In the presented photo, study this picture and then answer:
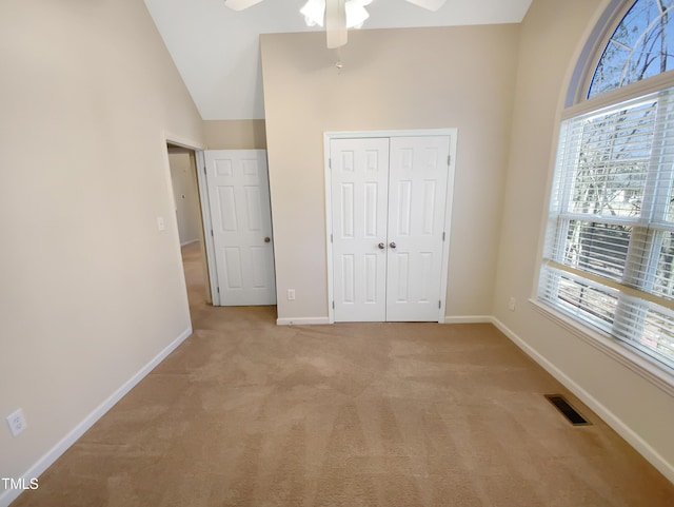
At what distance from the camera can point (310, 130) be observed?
2.68 metres

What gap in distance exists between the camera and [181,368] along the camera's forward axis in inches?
92.8

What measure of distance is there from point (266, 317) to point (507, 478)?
2.63m

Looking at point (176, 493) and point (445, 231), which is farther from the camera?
point (445, 231)

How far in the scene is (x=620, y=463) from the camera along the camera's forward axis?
1.47 meters

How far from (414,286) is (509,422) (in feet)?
4.88

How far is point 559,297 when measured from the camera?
2.21 metres

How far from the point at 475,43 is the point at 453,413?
3166mm

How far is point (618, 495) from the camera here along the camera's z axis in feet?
4.32

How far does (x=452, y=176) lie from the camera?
8.97ft

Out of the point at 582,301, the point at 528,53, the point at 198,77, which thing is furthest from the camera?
the point at 198,77

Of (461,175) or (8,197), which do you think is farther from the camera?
(461,175)

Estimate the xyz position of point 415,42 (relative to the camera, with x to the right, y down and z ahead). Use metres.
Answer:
(0.74, -1.98, 2.50)

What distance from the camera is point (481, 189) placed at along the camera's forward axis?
2766mm

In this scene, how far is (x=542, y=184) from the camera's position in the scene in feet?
7.45

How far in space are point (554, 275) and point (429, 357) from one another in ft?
4.15

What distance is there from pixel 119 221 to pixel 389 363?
2.47 m

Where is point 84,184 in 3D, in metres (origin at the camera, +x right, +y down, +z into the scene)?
(-1.66, -0.45, 1.75)

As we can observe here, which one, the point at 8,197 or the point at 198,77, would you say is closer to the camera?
the point at 8,197

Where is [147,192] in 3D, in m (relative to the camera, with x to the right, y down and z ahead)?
(-1.65, -0.53, 2.32)

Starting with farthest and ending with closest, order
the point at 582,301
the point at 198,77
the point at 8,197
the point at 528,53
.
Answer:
1. the point at 198,77
2. the point at 528,53
3. the point at 582,301
4. the point at 8,197

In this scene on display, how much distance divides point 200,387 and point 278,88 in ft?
9.10

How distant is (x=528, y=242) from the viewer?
2.46 meters
